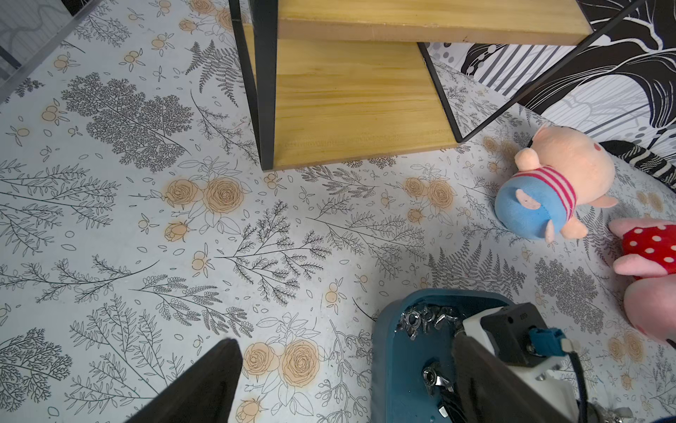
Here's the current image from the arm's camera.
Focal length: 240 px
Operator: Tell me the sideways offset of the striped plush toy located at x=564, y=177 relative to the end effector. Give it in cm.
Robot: right 30.0 cm
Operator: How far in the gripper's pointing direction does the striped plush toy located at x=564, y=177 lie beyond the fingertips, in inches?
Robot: 9.5 in
